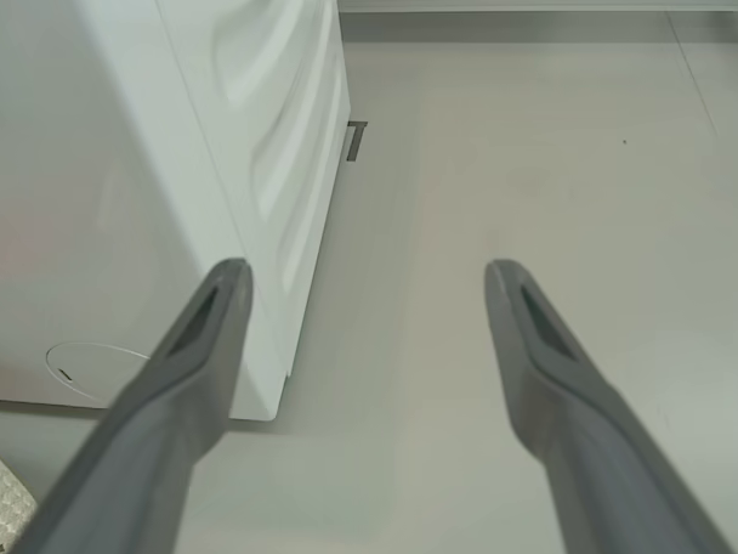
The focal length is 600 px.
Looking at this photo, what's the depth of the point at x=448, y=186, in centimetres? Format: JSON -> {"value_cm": 73.8}
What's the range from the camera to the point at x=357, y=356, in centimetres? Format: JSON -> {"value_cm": 58.4}
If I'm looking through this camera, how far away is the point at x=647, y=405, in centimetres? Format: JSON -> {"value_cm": 52.8}
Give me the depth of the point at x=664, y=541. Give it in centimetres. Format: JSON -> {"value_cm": 6.4}
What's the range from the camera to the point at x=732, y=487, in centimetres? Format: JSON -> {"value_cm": 47.7}
